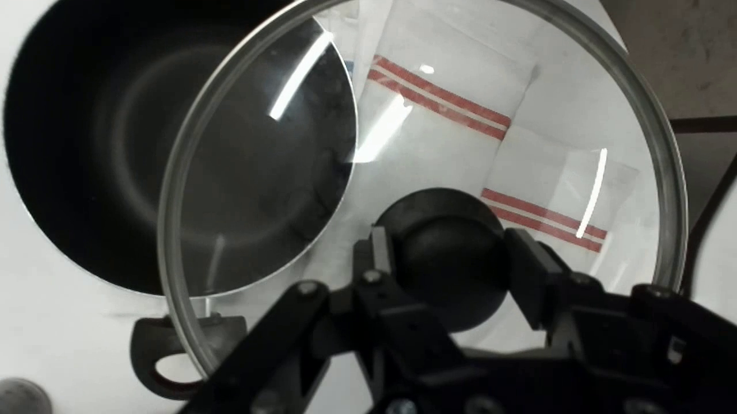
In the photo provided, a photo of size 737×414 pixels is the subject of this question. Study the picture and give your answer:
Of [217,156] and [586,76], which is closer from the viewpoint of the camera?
[217,156]

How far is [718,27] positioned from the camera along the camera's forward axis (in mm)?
1268

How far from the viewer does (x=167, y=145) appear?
39.3 cm

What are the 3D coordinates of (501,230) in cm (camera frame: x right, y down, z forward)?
(5.1, 0.9, 16.4)

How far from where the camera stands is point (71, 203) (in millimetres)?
333

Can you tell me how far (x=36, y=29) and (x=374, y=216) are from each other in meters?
0.30

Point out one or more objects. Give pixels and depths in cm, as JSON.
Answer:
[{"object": "lid", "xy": [671, 190], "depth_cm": 20.0}, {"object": "pot", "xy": [75, 144], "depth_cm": 34.6}]

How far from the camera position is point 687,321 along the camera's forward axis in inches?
4.20

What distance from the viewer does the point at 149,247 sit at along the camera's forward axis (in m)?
0.37

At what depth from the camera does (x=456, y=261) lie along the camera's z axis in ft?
0.50

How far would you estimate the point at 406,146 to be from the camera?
419 mm

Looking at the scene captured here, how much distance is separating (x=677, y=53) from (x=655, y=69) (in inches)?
3.23

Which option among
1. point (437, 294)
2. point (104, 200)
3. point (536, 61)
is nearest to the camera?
point (437, 294)

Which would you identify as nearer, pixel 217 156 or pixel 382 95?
pixel 217 156

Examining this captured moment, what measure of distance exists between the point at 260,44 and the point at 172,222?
9.4 centimetres

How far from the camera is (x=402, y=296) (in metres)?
0.12

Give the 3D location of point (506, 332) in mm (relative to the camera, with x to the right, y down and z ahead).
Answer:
(144, 130, 443)

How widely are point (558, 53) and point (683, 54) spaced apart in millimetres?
1163
